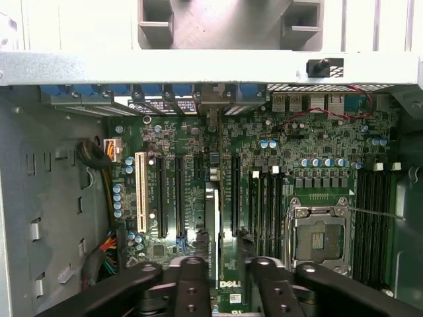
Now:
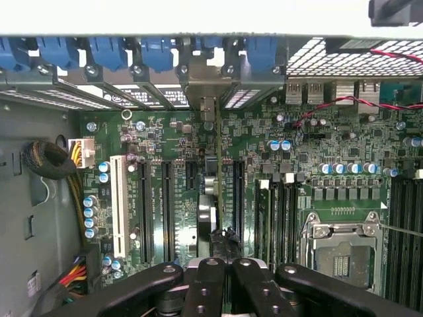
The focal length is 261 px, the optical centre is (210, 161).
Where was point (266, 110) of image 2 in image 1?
[257, 116]
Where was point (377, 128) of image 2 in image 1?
[345, 130]
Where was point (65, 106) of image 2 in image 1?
[102, 114]
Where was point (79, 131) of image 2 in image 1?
[108, 133]
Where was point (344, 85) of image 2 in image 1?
[317, 97]
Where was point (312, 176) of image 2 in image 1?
[294, 169]
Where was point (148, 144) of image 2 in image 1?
[164, 143]
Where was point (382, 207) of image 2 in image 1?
[350, 193]
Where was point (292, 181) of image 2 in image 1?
[277, 172]
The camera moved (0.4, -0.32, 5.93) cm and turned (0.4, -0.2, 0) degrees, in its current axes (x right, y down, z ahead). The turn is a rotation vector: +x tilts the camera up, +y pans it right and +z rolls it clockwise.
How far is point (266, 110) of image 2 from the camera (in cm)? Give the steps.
In image 1: (257, 116)
Lens distortion: small
With the camera's turn undone = (257, 116) rotated by (-0.4, 0.2, 0) degrees = (258, 118)
Shift in x = 258 − 266 = -8 px, too small to triangulate
Estimated depth ≈ 22.5 cm
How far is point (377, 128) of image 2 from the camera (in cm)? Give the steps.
In image 1: (345, 130)
Lens distortion: small
With the camera's turn undone = (345, 130) rotated by (-0.4, 0.2, 0) degrees = (346, 132)
Shift in x = 346 − 377 = -31 px
Pixels from centre = 346 − 210 = 136 px
Depth = (focal length × move right − pixels from centre × move ahead) ÷ shift = (261 × 0.4 − 136 × 5.93) ÷ (-31) = (104.4 − 806.48) ÷ (-31) = -702.08 ÷ (-31) = 22.6 cm
